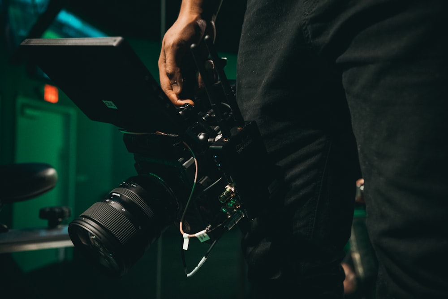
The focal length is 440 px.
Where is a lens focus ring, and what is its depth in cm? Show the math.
Pixel: (111, 220)
Opposite edges: (90, 206), (133, 234)
Apparent size = sqrt((133 - 90)^2 + (234 - 206)^2) = 51 px
Physical size ≈ 5.6 cm
Distance from the camera = focal length * physical size / apparent size = 440 * 5.6 / 51 = 48.3 cm
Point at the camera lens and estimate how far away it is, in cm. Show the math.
Pixel: (124, 223)
Opposite edges: (85, 256), (169, 187)
Apparent size = sqrt((169 - 85)^2 + (256 - 187)^2) = 109 px
Physical size ≈ 12.4 cm
Distance from the camera = focal length * physical size / apparent size = 440 * 12.4 / 109 = 50.1 cm
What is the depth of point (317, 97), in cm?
44.4
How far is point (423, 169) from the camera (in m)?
0.316
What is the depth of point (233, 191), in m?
0.463
